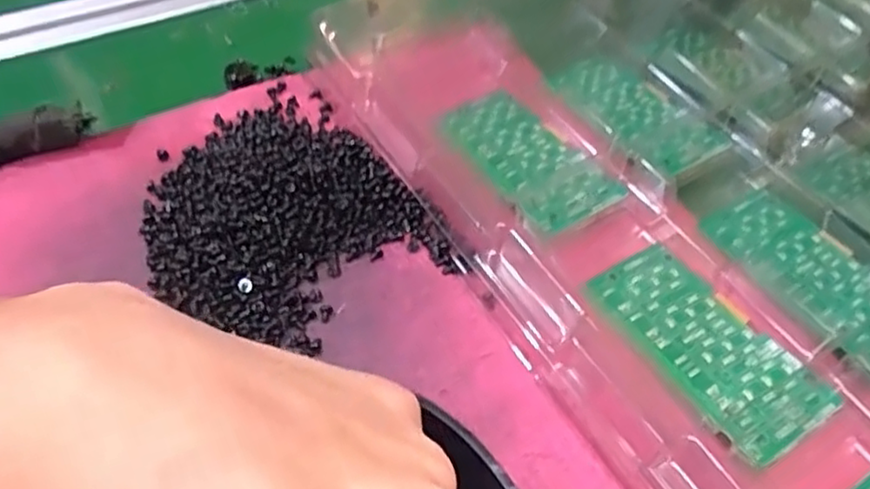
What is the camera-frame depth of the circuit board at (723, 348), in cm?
27.0
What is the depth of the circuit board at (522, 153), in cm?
32.2
